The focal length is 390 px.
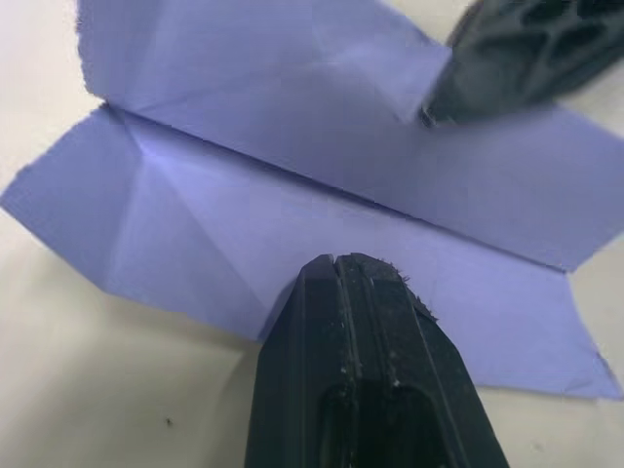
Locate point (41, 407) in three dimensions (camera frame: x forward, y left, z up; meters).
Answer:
(0.078, 0.056, -0.036)

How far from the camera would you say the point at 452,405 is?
0.056 metres

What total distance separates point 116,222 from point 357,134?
0.202 ft

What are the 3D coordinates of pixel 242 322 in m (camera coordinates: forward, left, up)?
(0.084, 0.015, -0.019)

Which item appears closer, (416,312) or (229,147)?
(416,312)

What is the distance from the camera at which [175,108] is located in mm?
90

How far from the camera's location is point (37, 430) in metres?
0.076

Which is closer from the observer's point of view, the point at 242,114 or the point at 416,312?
the point at 416,312

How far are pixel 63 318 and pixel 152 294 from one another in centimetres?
2.1

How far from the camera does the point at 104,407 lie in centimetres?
8.0

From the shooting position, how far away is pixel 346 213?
104 mm

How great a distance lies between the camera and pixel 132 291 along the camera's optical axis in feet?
0.273

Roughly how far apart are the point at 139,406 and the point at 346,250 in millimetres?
59

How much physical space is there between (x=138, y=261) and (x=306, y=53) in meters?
0.058

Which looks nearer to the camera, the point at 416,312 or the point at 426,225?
the point at 416,312

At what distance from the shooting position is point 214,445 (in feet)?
0.261

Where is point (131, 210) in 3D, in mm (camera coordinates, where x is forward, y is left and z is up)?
(87, 41, 5)

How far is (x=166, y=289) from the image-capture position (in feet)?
0.277

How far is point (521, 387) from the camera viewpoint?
0.102 metres

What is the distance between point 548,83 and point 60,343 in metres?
0.125
